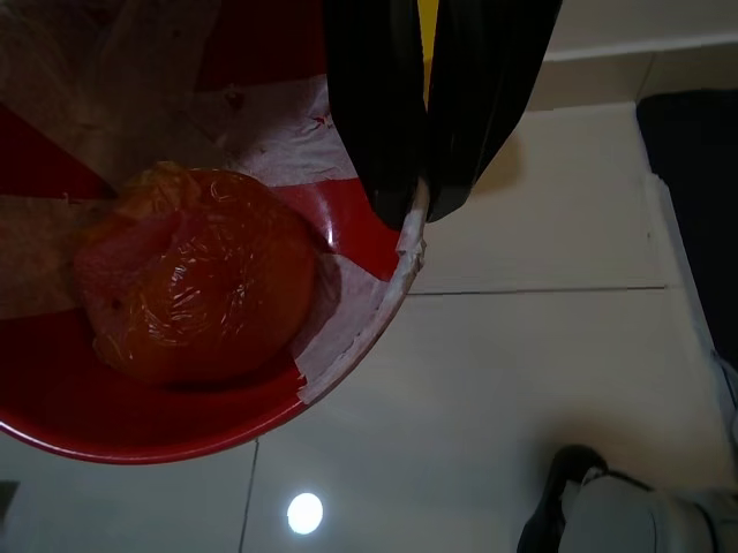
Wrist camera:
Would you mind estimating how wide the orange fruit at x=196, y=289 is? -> Best guess: 2.8 in.
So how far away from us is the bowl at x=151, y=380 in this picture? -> Approximately 4.9 in.
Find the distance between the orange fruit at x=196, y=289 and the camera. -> The depth is 4.7 in.
